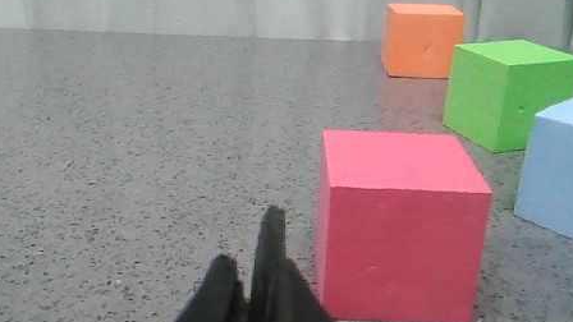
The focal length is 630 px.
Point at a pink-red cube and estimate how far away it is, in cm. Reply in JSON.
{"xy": [404, 199], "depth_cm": 23.4}
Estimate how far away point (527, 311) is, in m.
0.265
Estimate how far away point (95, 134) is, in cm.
44.3
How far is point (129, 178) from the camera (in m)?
0.378
